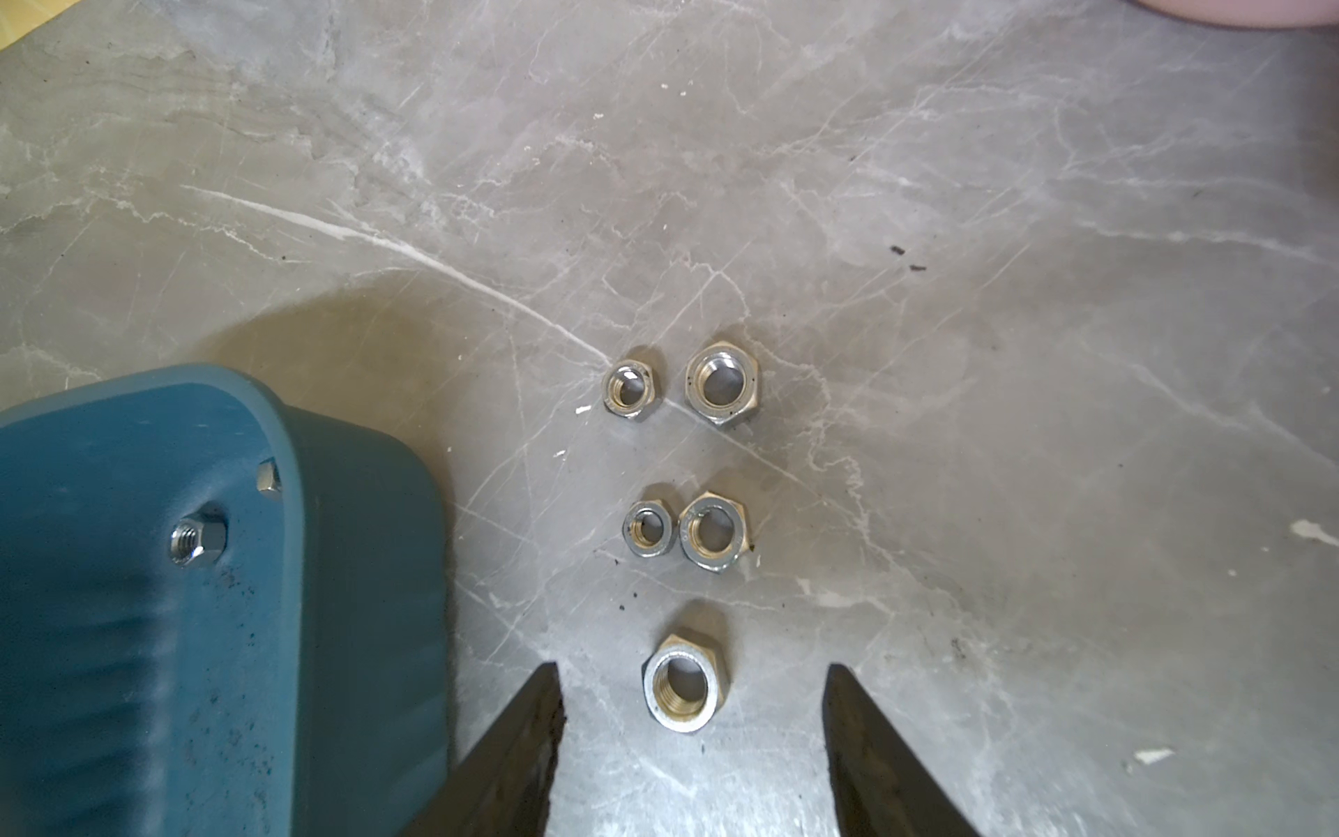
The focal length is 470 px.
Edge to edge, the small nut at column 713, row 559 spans 23 mm.
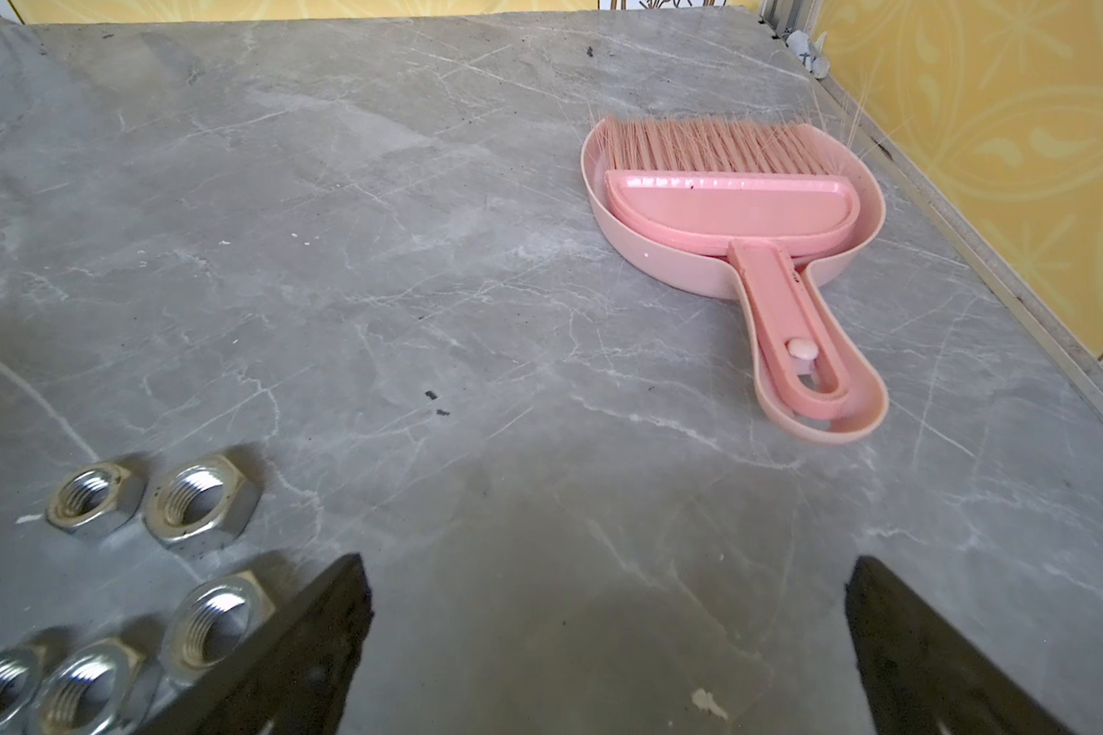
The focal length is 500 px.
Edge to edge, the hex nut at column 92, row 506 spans 23 mm.
